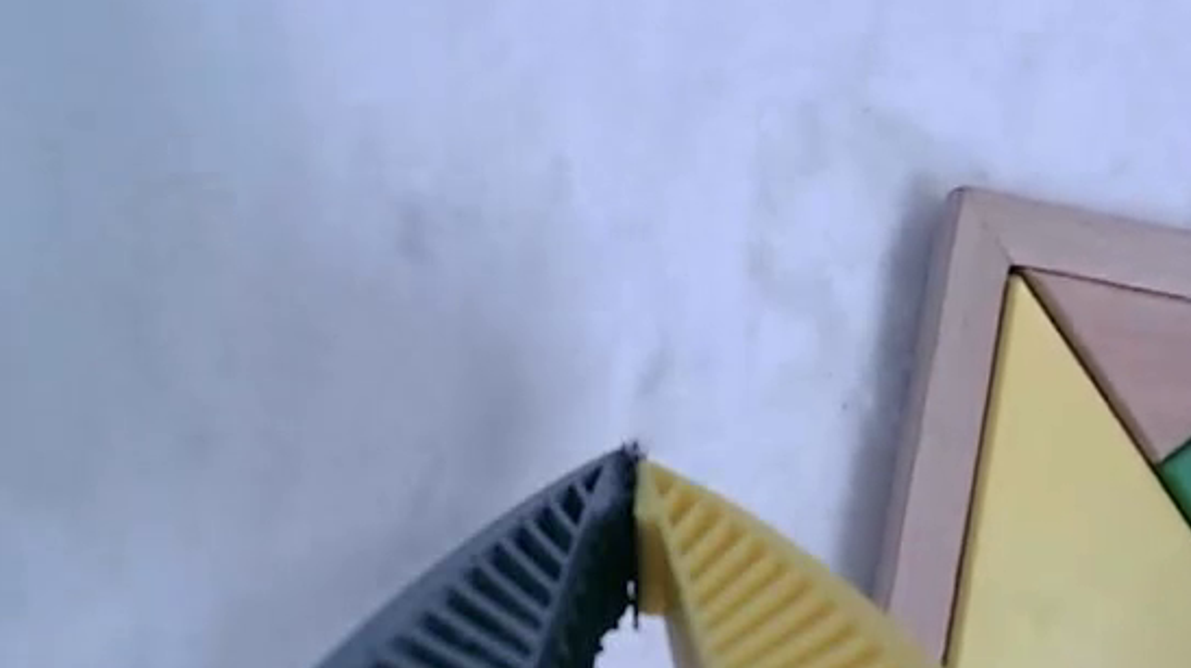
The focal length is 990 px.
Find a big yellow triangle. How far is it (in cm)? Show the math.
Position in the image: (1104, 636)
Endpoints: (959, 604), (1152, 474)
Size in the image = √((1152 − 959)² + (604 − 474)²) = 233 px
Actual size ≈ 3.1 cm
Depth = focal length × actual size / size in the image = 990 × 3.1 / 233 = 13.2 cm
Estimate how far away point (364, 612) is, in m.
0.134
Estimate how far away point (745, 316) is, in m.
0.137
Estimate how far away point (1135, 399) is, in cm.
13.3
